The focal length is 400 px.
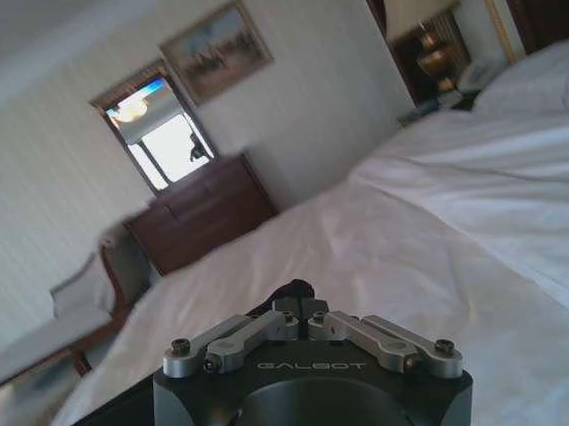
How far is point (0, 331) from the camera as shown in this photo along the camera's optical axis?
3.705 meters

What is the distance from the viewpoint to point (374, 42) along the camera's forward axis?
133.17 inches

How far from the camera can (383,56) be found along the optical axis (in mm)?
3412

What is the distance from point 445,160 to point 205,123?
271.6 cm

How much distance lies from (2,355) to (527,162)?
4.230 meters

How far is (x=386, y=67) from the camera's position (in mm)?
3435

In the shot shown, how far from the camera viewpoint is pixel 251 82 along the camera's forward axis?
3.390m

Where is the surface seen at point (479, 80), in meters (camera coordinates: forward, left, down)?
(1.942, -0.960, -0.655)

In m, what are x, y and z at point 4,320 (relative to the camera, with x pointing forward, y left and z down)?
(3.685, 2.671, 1.029)

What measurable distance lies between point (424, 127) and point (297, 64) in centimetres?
214.1

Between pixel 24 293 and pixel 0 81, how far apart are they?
1904 millimetres

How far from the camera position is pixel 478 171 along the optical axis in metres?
0.882

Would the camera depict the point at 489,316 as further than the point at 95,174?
No

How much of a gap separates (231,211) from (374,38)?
6.288ft

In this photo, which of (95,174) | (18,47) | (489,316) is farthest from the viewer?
(95,174)

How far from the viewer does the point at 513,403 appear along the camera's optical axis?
0.460m

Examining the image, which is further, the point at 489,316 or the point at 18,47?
the point at 18,47

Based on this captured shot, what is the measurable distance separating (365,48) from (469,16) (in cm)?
133.7

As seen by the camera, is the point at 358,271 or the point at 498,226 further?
the point at 358,271

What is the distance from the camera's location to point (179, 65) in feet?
10.882

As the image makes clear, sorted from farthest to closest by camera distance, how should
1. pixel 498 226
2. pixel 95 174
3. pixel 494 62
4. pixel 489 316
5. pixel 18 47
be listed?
pixel 95 174 > pixel 18 47 > pixel 494 62 > pixel 498 226 > pixel 489 316

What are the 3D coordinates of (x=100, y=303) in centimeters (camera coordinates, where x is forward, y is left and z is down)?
(309.7, 146.6, 72.2)

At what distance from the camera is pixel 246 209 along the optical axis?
3.186 m
